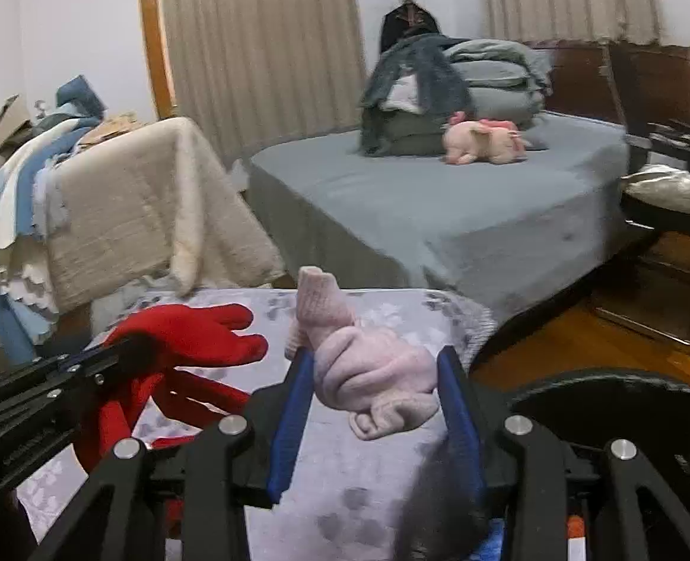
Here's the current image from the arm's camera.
Estimate the distance between the camera and the spot at x=364, y=84.

Looks like 2565mm.

Need depth of the spot at x=140, y=381 from the camera.

About 160mm from the camera.

What's the depth of the spot at x=172, y=215 in this frame?

Roughly 634mm.

Depth reading at the spot at x=332, y=349?

It's roughly 125mm from the lens.

which is nearer, the spot at x=347, y=79 or the spot at x=283, y=499

The spot at x=283, y=499.

Estimate how far from the lens the spot at x=183, y=355 is.

Maybe 177mm.

